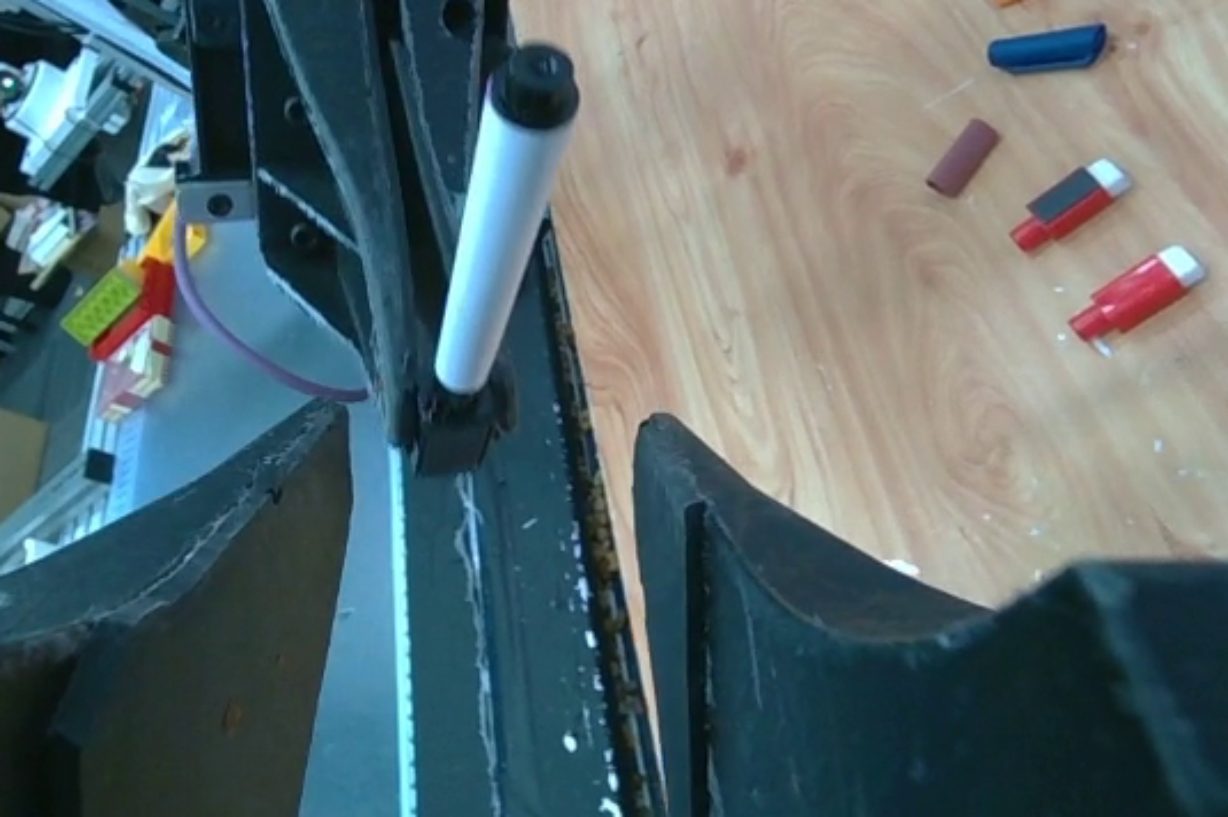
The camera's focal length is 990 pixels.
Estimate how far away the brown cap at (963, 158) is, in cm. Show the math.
Real span: about 3.2 cm
Edge pixels: (937, 194), (988, 126)
Span in pixels = sqrt((988 - 937)^2 + (194 - 126)^2) = 85 px
Depth = focal length * real span / span in pixels = 990 * 3.2 / 85 = 37.3 cm
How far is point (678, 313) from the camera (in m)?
0.471
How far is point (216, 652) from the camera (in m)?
0.085
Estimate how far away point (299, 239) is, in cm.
22.6
